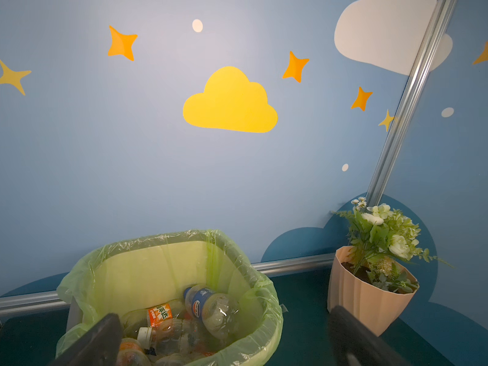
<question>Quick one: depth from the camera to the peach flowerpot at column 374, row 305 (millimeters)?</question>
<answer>Approx. 515 mm.</answer>
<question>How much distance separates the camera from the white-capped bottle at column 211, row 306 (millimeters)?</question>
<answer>Approx. 347 mm.</answer>
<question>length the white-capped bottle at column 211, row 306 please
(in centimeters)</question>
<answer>Approx. 12.1 cm.</answer>
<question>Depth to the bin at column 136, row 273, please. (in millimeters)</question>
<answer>Approx. 386 mm.</answer>
